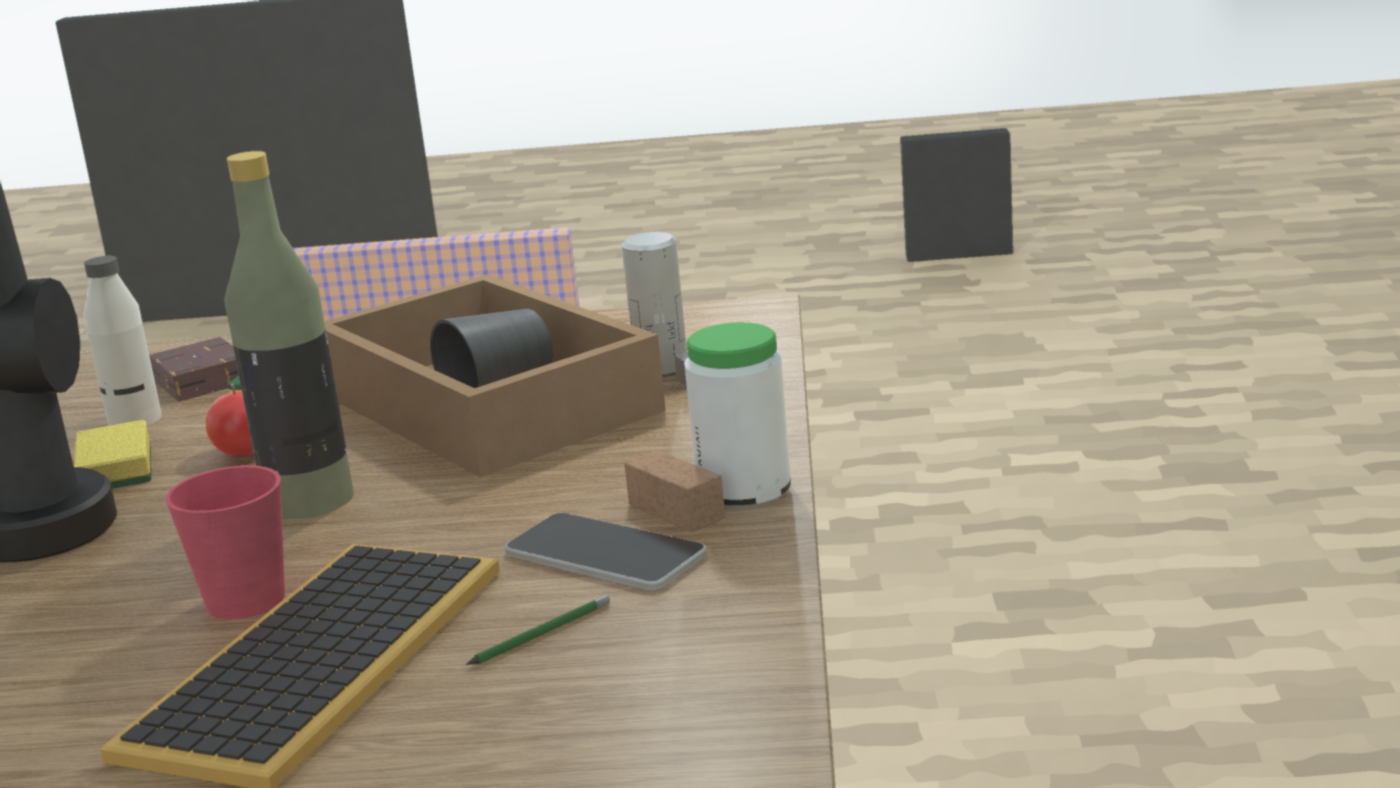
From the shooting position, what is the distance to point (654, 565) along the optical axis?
131.2 centimetres

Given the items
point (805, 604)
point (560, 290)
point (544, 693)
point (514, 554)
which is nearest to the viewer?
point (544, 693)

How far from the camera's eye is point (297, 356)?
4.674 feet

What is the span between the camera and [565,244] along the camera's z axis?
3.362m

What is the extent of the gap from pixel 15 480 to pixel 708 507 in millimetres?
569

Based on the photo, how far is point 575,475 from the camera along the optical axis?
150.4 cm

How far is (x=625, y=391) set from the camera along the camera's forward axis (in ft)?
5.227

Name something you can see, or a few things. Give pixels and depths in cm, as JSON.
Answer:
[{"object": "cup", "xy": [490, 346], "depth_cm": 162.8}, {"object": "box", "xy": [675, 490], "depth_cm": 137.8}]

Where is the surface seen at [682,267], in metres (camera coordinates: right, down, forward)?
(-0.046, -0.333, 4.624)

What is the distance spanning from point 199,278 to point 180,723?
3.568 meters

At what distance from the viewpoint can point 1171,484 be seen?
10.244 feet

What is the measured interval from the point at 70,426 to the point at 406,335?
338 millimetres

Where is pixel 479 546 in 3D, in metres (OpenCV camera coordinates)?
(-0.174, 0.120, 1.389)

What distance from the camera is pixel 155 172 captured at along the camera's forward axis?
14.565ft

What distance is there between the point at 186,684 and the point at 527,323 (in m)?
0.576

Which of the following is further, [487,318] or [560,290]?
[560,290]

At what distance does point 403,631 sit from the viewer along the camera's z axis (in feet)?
4.055

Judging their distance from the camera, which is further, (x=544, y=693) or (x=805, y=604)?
(x=805, y=604)
